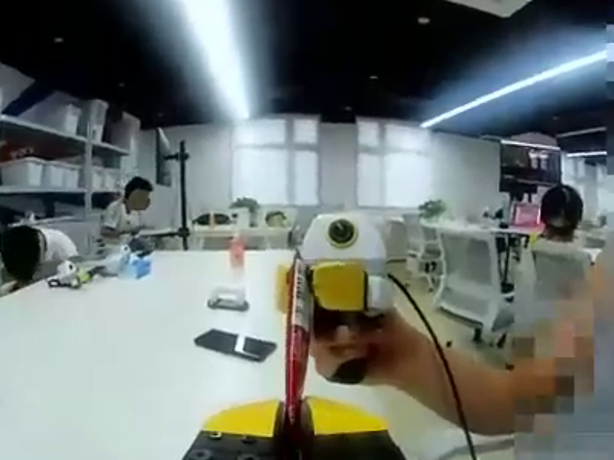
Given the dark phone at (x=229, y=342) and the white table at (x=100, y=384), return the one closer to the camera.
white table
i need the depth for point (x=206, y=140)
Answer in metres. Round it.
4.94
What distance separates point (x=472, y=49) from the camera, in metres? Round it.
2.56
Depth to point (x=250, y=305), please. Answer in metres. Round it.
0.89
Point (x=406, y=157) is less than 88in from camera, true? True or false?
false
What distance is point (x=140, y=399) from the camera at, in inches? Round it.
16
